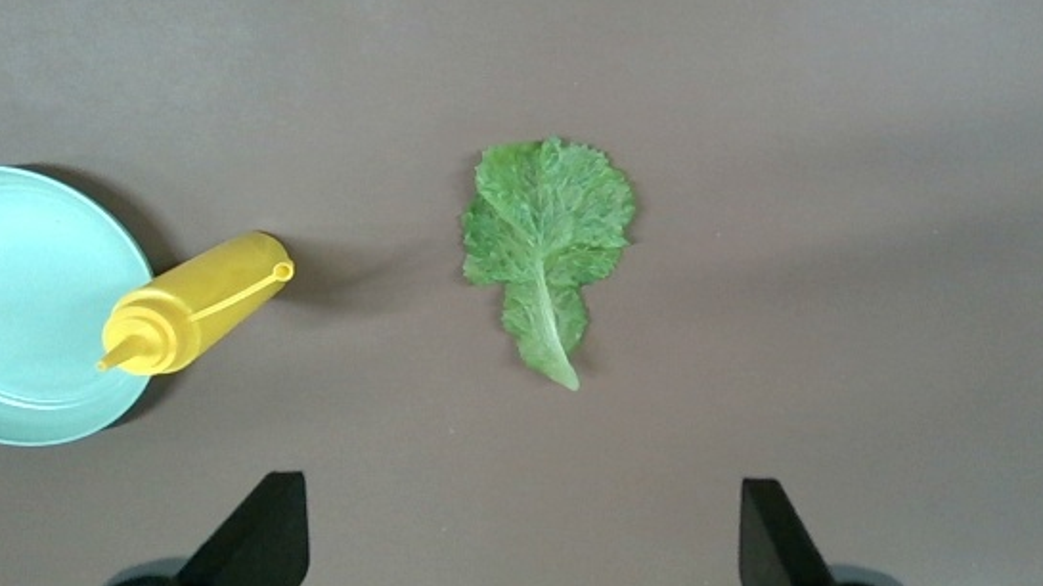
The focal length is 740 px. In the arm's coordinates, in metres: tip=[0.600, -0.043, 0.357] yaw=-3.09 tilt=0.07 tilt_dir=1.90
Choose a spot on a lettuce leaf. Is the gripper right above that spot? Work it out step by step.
Lettuce leaf: pixel (546, 240)
Spot straight below the gripper: (548, 222)
Gap right in the picture ≈ -0.002 m
Gap up in the picture ≈ -0.013 m
Picture right, in the arm's axes = (cos(yaw), sin(yaw)) = (cos(-3.09), sin(-3.09)) = (-0.999, -0.052)
Picture up, in the arm's axes = (-sin(yaw), cos(yaw)) = (0.052, -0.999)
Move = gap right × picture right + gap up × picture up = -0.002 × (-0.999, -0.052) + (-0.013) × (0.052, -0.999) = (0.001, 0.013) m
New position = tip + move = (0.600, -0.043) + (0.001, 0.013) = (0.601, -0.030) m
Distance to move = √(0.001² + 0.013²) = 0.013 m
Lined up (within 0.02 m)? 0.013 < 0.02, so yes
